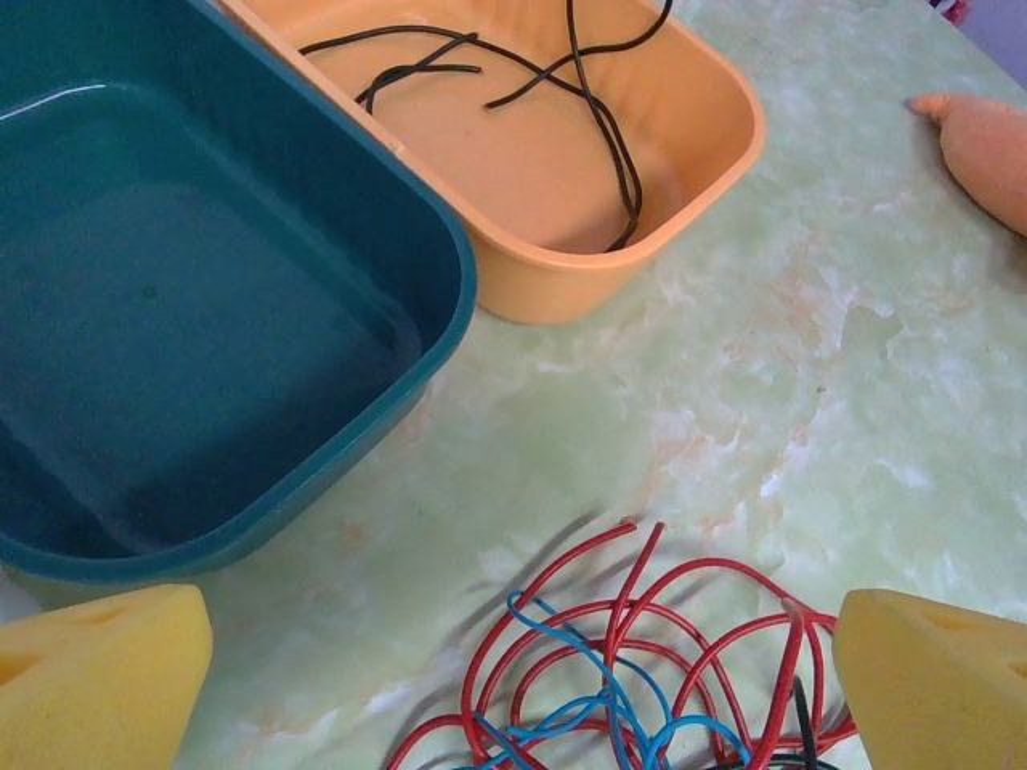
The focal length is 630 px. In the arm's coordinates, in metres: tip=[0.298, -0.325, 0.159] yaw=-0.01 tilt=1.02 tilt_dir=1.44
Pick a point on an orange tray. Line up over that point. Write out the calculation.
Orange tray: pixel (522, 169)
Going straight down, the gripper lands at: (437, 662)
Gap right in the image ~ 0.025 m
Gap up in the image ~ 0.230 m
Image right, in the arm's axes = (cos(yaw), sin(yaw)) = (cos(-0.01), sin(-0.01)) = (1.000, -0.010)
Image up, in the arm's axes = (-sin(yaw), cos(yaw)) = (0.010, 1.000)
Move = gap right * image right + gap up * image up = 0.025 * (1.000, -0.010) + 0.230 * (0.010, 1.000) = (0.027, 0.230) m
Goal = tip + move = (0.298, -0.325) + (0.027, 0.230) = (0.325, -0.095) m
Length of the move = sqrt(0.027**2 + 0.230**2) = 0.232 m
Lined up to begin with (within 0.02 m)? 0.232 >= 0.02, so no
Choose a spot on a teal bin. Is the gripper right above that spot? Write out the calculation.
Teal bin: pixel (236, 289)
Going straight down, the gripper lands at: (437, 662)
Gap right in the image ~ -0.094 m
Gap up in the image ~ 0.137 m
Image right, in the arm's axes = (cos(yaw), sin(yaw)) = (cos(-0.01), sin(-0.01)) = (1.000, -0.010)
Image up, in the arm's axes = (-sin(yaw), cos(yaw)) = (0.010, 1.000)
Move = gap right * image right + gap up * image up = -0.094 * (1.000, -0.010) + 0.137 * (0.010, 1.000) = (-0.093, 0.138) m
Goal = tip + move = (0.298, -0.325) + (-0.093, 0.138) = (0.205, -0.187) m
Length of the move = sqrt((-0.093)**2 + 0.138**2) = 0.166 m
Lined up (within 0.02 m)? 0.166 >= 0.02, so no
